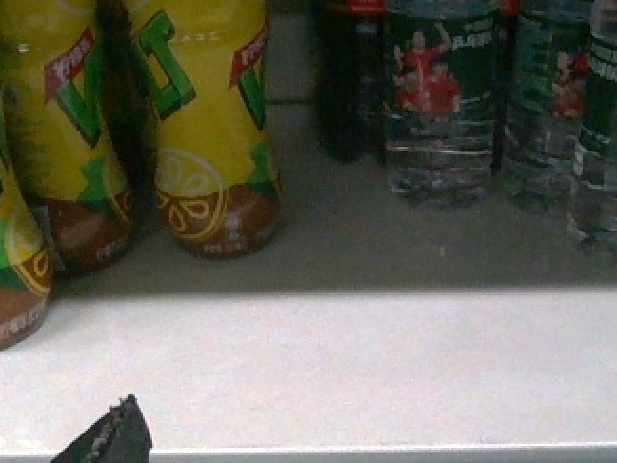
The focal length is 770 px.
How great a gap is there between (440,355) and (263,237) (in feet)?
0.418

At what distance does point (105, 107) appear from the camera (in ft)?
1.343

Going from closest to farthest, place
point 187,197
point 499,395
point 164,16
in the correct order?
point 499,395
point 164,16
point 187,197

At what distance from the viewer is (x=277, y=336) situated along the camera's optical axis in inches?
13.97

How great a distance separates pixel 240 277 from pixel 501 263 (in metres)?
0.138

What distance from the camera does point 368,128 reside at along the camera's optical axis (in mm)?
507

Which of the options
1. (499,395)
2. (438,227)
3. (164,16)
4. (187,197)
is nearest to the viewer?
(499,395)

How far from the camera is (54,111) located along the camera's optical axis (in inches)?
14.35

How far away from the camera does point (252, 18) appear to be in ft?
1.190

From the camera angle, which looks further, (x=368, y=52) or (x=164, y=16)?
(x=368, y=52)

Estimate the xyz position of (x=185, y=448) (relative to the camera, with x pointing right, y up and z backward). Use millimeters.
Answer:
(-46, -84, -295)

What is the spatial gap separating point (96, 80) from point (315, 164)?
0.180m

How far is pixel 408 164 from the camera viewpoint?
453 mm

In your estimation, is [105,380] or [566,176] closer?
[105,380]

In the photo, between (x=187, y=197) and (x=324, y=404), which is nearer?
(x=324, y=404)

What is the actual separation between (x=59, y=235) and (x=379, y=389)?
17.9cm

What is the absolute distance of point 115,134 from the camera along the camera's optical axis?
0.425 metres

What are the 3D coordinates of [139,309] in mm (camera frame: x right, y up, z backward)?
(-80, -38, -379)

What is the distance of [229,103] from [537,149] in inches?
7.07

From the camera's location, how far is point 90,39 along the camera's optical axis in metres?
0.364

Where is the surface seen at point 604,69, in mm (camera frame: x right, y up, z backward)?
(140, 77, -353)

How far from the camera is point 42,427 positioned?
1.016ft
